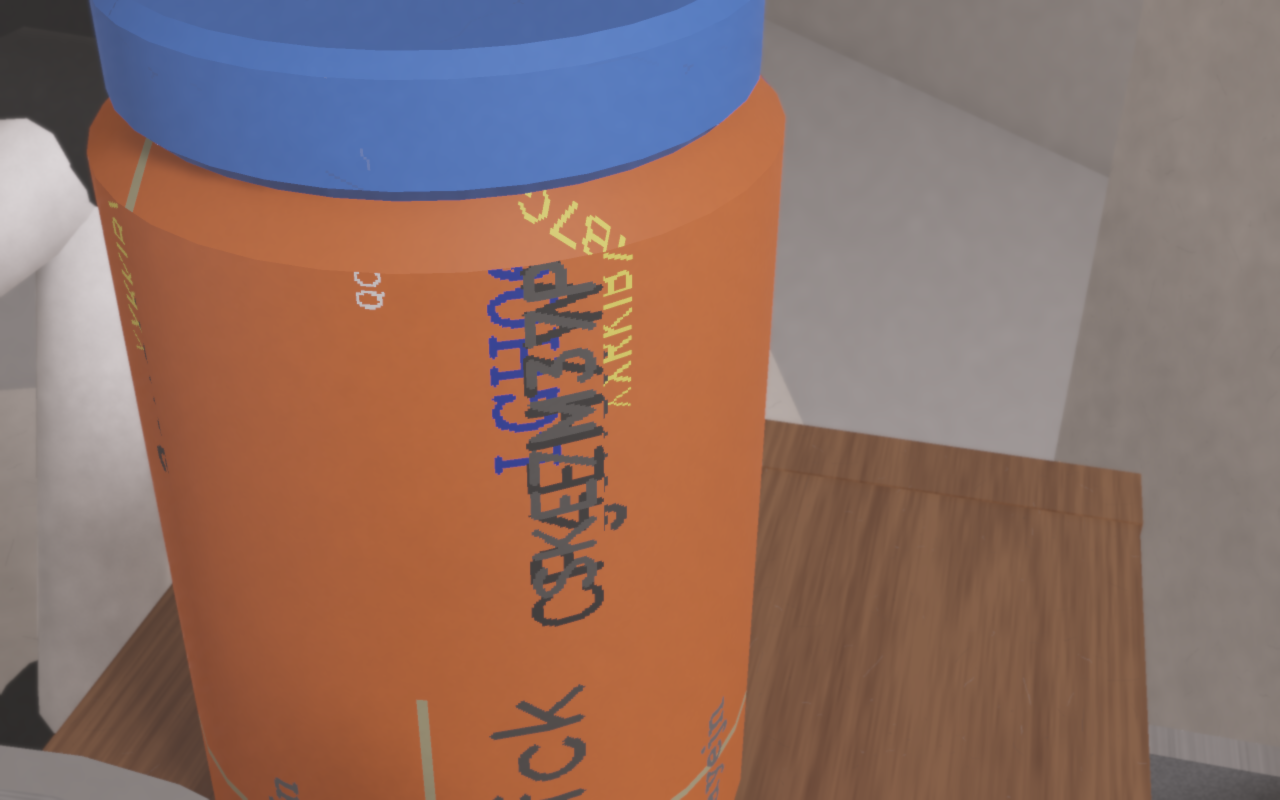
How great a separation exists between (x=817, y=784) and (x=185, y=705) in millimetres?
101

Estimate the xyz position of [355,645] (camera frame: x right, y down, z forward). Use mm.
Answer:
(-32, 27, 173)

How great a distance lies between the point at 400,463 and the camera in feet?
0.517

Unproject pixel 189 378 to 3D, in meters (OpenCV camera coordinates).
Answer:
(-0.047, -0.002, 0.162)

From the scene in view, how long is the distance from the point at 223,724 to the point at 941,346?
110.66 inches

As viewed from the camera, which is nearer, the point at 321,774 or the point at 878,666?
the point at 321,774

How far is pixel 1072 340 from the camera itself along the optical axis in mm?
2957

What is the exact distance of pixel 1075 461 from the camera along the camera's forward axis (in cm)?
152.8

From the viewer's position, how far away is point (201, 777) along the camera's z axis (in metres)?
0.235

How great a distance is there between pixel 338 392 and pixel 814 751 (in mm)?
119

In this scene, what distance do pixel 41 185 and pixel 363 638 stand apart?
512mm

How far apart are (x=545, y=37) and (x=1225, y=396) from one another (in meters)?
1.192

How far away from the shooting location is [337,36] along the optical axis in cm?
14.2

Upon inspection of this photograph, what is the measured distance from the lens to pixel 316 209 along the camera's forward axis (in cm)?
14.8

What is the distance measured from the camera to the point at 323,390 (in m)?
0.154

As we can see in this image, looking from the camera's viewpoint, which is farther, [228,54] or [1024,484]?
[1024,484]

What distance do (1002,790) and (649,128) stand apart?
132 mm

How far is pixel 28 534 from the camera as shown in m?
1.164

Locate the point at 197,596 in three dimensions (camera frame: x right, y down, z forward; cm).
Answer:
(-5.3, 2.4, 18.5)

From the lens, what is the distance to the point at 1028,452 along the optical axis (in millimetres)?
2643

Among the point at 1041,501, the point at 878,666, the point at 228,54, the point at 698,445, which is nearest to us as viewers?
the point at 228,54

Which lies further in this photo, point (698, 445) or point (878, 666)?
point (878, 666)

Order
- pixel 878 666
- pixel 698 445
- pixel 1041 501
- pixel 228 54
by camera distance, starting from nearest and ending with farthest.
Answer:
pixel 228 54 → pixel 698 445 → pixel 878 666 → pixel 1041 501
